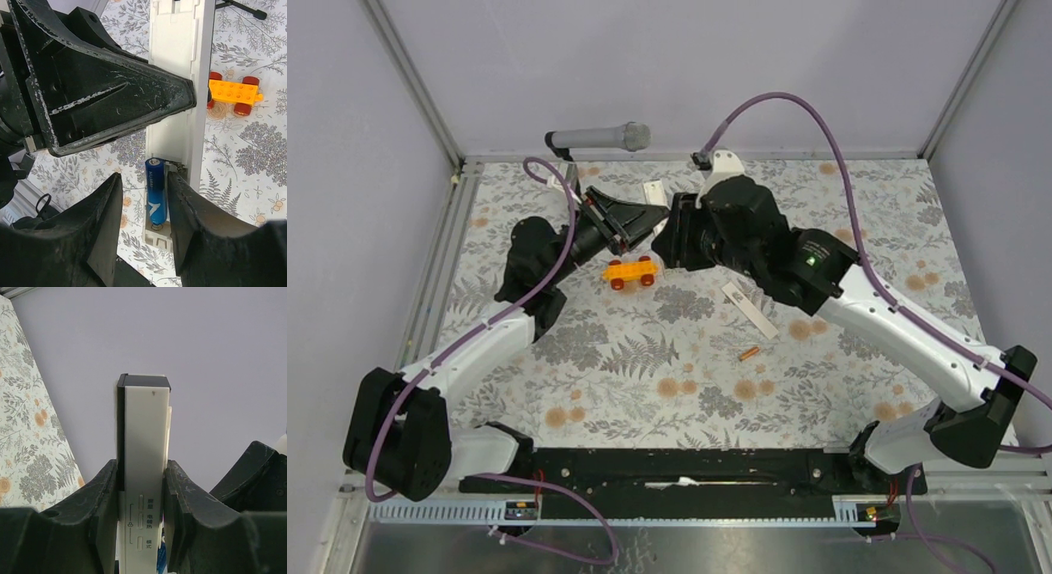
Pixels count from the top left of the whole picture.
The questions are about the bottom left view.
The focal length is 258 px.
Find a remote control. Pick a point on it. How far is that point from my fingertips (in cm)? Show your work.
Where the fingertips would meet: pixel (144, 465), depth ≈ 14.9 cm
Remote control: pixel (143, 424), depth ≈ 10.9 cm
Ahead = object depth - fingertip depth = 10.9 - 14.9 = -4.0 cm
Right of the fingertips ≈ 0.0 cm
Down from the fingertips ≈ -2.2 cm
Distance = sqrt(ahead^2 + right^2 + down^2) = sqrt((-4.0)^2 + 0.0^2 + (-2.2)^2) = 4.6 cm
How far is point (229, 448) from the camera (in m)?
0.797
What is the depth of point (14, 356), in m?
0.672
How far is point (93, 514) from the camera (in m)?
0.073
